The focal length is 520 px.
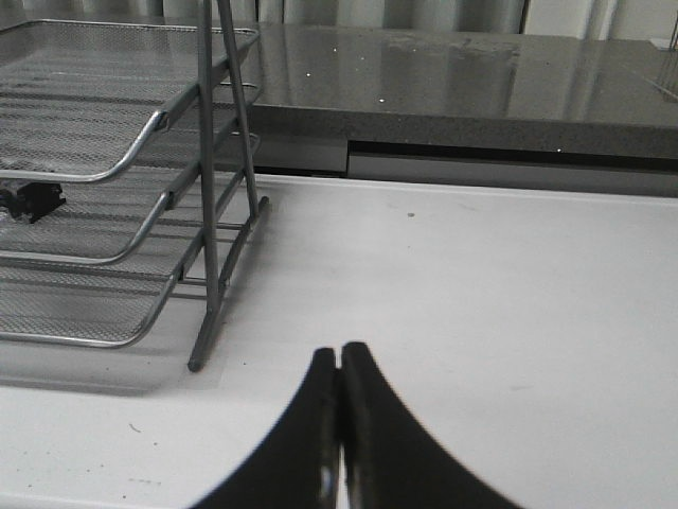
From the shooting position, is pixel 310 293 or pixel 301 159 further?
pixel 301 159

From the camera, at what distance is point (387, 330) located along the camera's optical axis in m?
0.444

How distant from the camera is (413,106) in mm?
665

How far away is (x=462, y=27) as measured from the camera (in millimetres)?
1095

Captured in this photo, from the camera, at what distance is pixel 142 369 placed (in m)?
0.398

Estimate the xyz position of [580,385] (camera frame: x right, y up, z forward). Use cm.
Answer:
(18.3, -10.7, 39.5)

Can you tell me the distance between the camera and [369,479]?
0.065 metres

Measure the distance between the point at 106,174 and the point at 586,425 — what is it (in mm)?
353

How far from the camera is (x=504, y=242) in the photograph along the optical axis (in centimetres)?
57.2

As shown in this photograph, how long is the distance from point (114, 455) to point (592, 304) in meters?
0.410

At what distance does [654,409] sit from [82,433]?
397mm

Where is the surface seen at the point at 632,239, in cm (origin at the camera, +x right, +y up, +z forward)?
(33.0, 0.4, 58.5)

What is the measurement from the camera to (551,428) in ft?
1.183

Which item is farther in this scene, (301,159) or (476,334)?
(301,159)

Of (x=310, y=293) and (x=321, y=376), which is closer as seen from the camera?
(x=321, y=376)

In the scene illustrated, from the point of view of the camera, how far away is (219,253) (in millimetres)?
529

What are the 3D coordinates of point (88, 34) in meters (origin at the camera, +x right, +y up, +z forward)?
(-0.272, 0.228, 0.579)

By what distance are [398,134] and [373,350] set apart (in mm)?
327

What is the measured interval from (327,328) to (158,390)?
0.142 meters

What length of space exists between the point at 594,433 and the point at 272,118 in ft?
1.609

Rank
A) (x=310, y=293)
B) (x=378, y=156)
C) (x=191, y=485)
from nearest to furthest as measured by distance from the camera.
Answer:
(x=191, y=485)
(x=310, y=293)
(x=378, y=156)

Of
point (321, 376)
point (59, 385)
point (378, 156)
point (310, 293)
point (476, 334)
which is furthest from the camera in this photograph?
point (378, 156)

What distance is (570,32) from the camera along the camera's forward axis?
1054mm
